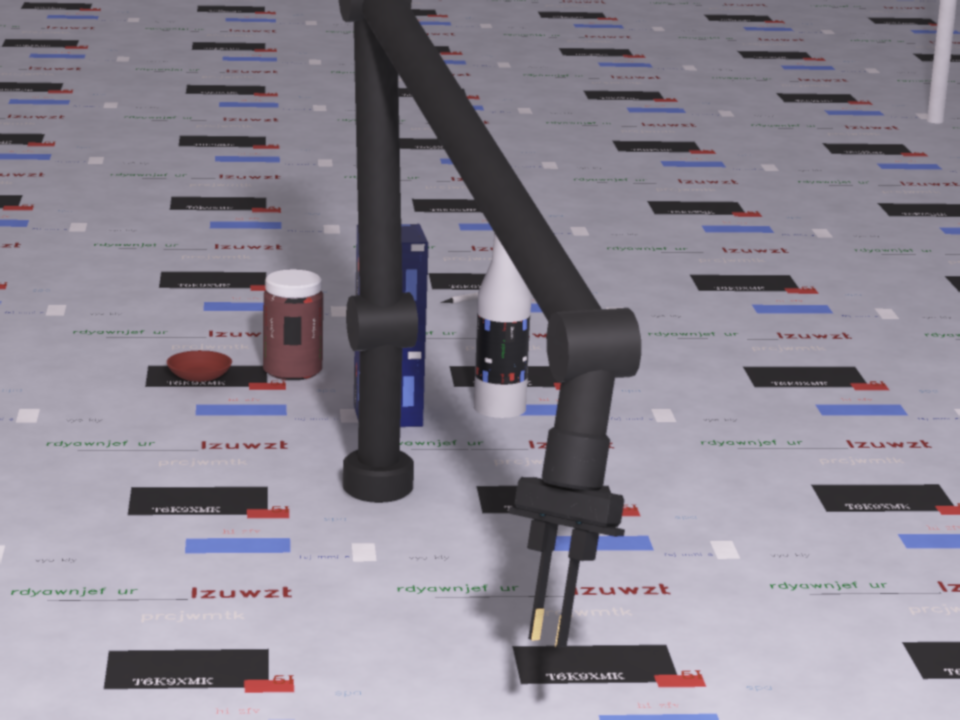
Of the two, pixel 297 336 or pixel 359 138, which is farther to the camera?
pixel 297 336

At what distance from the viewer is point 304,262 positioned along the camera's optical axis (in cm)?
300.5

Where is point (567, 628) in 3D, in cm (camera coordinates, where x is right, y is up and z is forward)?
(7.0, -21.5, 176.5)

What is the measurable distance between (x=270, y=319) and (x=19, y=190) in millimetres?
870

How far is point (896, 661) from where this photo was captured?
1979mm

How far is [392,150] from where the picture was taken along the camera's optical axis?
2182mm

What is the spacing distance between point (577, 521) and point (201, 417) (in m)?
0.815

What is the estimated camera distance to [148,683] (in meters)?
1.891

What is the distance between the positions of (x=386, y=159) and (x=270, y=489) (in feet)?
1.216

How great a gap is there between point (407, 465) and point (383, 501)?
0.045 m

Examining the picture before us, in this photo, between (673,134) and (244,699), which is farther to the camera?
(673,134)

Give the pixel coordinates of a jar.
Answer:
[293, 325]

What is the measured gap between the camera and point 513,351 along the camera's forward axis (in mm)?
2471

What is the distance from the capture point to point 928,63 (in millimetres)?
4342

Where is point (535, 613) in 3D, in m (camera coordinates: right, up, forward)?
(0.045, -0.204, 1.773)

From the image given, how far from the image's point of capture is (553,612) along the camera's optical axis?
2.045 metres

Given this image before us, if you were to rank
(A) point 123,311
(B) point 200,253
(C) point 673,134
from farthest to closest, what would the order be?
(C) point 673,134 > (B) point 200,253 > (A) point 123,311

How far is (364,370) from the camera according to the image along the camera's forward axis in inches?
87.92
